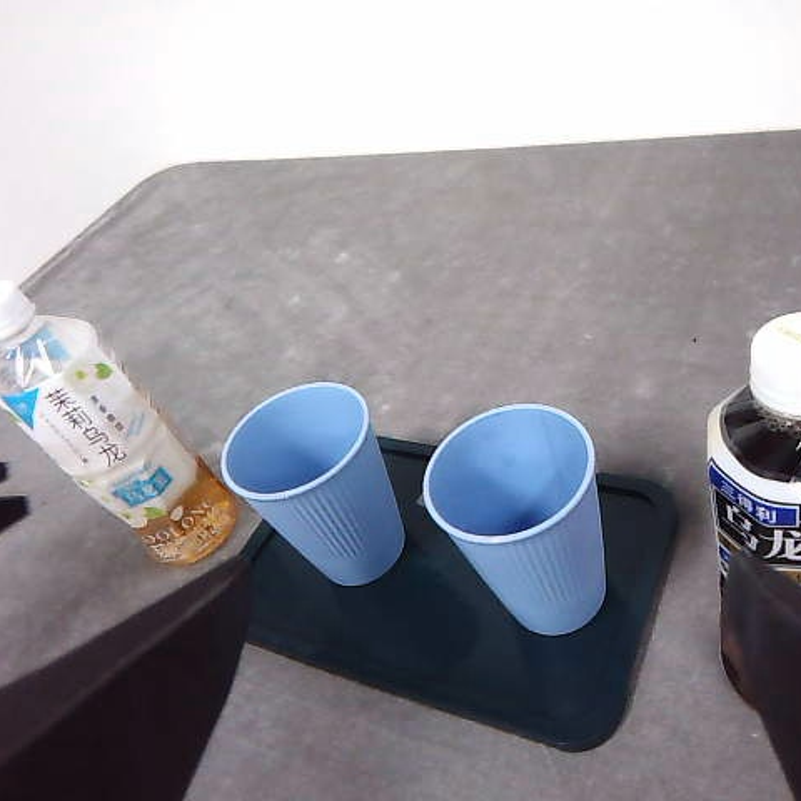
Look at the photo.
Suppose someone pokes the bottle at (59, 382) so it slides left in the picture; does it go toward the centre or away from the centre of the frame? -> Away from the centre.
Suppose a robot must pull the bottle at (59, 382), not push it, so it lines up with the image centre. Which side of the bottle at (59, 382) should the gripper hold, right or left? -> Right.
